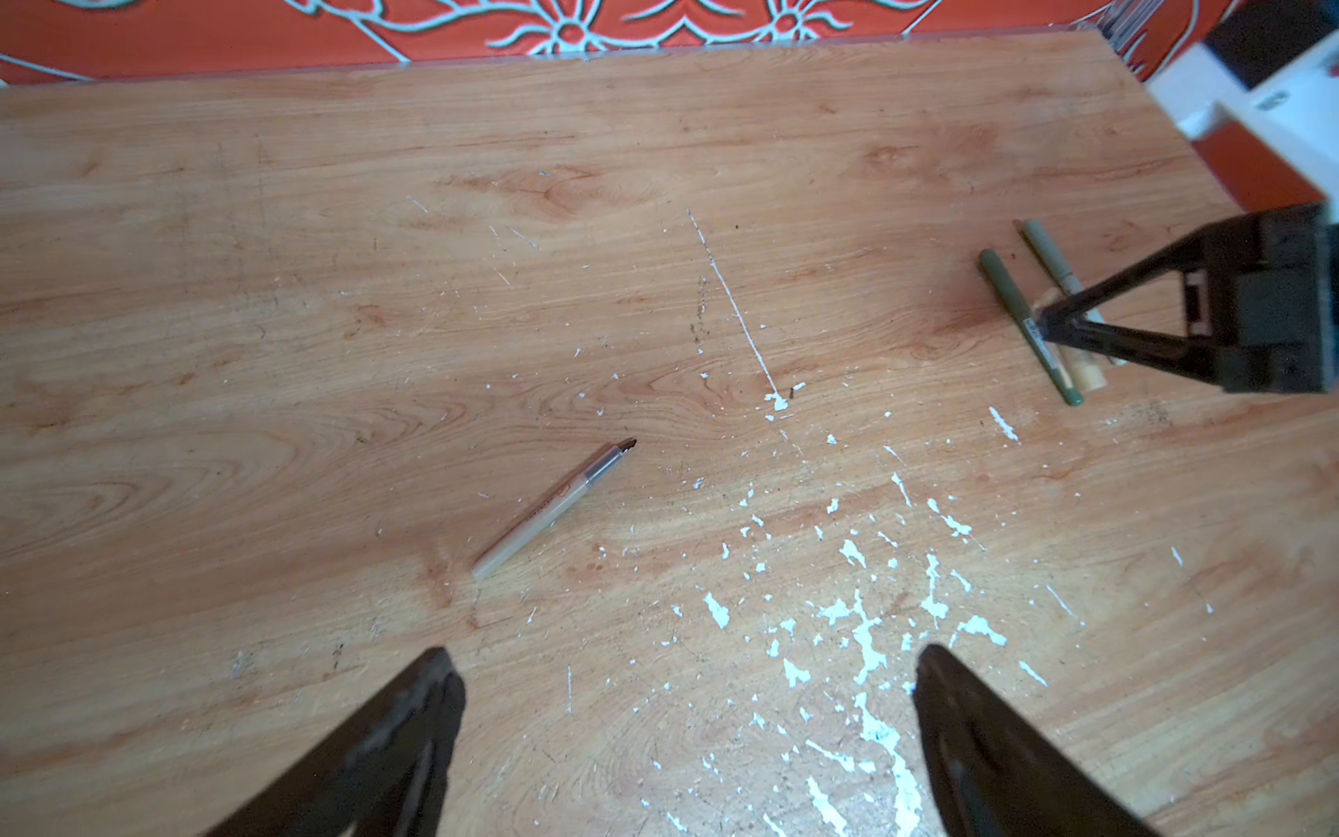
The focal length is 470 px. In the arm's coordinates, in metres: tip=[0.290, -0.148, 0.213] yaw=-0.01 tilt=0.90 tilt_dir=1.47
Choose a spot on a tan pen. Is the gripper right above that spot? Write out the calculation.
Tan pen: pixel (569, 492)
Going straight down, the gripper lands at: (637, 645)
Gap right in the image ≈ -0.046 m
Gap up in the image ≈ 0.081 m
Image right, in the arm's axes = (cos(yaw), sin(yaw)) = (cos(-0.01), sin(-0.01)) = (1.000, -0.010)
Image up, in the arm's axes = (-sin(yaw), cos(yaw)) = (0.010, 1.000)
Move = gap right × image right + gap up × image up = -0.046 × (1.000, -0.010) + 0.081 × (0.010, 1.000) = (-0.045, 0.081) m
Goal = tip + move = (0.290, -0.148) + (-0.045, 0.081) = (0.245, -0.067) m
Distance to move = √((-0.045)² + 0.081²) = 0.093 m
Lined up (within 0.02 m)? 0.093 ≥ 0.02, so no
